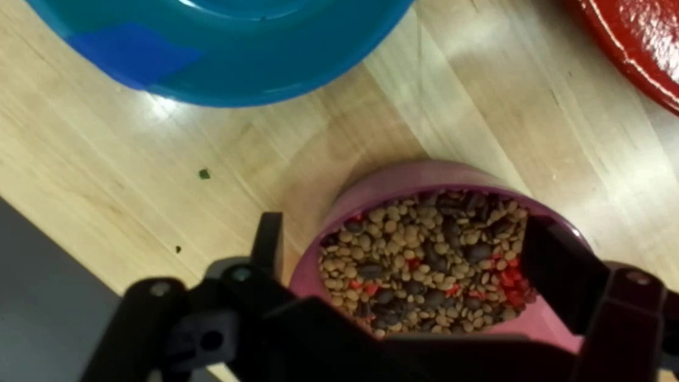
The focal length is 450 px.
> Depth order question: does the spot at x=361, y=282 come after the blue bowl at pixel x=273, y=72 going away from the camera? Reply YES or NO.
YES
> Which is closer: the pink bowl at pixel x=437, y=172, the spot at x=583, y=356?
the spot at x=583, y=356
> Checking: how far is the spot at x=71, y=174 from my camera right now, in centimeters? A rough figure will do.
20 cm
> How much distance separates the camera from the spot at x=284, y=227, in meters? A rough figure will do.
0.22 m
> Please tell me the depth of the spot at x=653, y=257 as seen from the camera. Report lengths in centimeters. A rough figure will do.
22 cm
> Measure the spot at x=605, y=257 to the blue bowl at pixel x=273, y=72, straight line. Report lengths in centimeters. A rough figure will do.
18 cm
